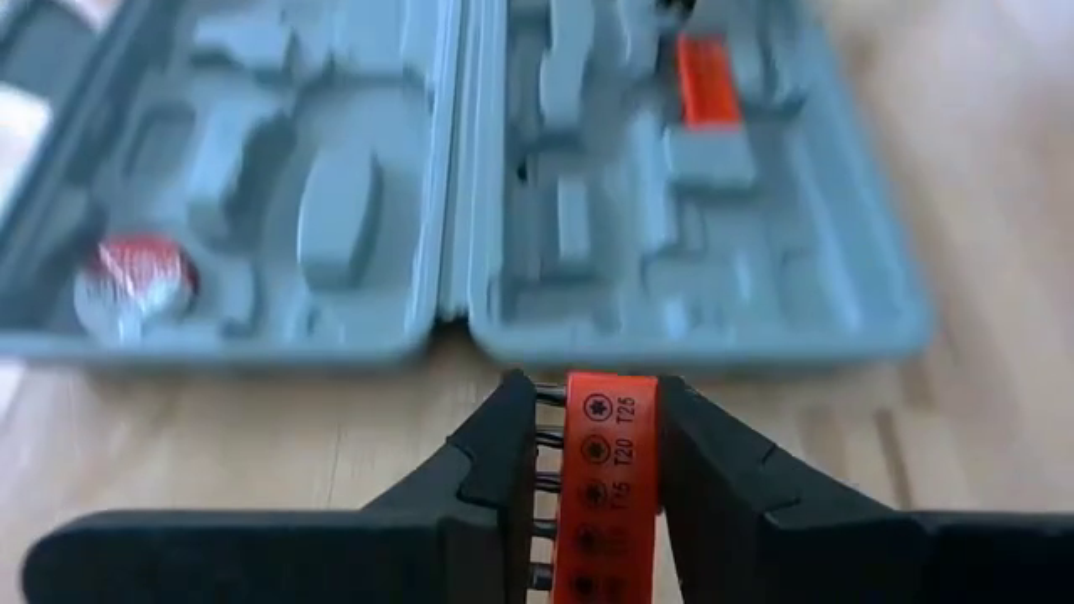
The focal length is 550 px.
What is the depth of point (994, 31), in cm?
24.4
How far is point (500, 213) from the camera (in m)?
0.168
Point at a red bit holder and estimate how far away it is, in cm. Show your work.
Position in the image: (707, 81)
Edges: (679, 85), (733, 78)
Size in the image = √((733 − 679)² + (85 − 78)²) = 54 px
Real size ≈ 2.0 cm
Distance = focal length × real size ÷ size in the image = 550 × 2.0 ÷ 54 = 20.4 cm
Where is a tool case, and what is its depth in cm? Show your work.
Position in the image: (557, 173)
Edges: (19, 183), (886, 183)
Size in the image = 886 − 19 = 867 px
Real size ≈ 27.2 cm
Distance = focal length × real size ÷ size in the image = 550 × 27.2 ÷ 867 = 17.3 cm
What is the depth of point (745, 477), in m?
0.066
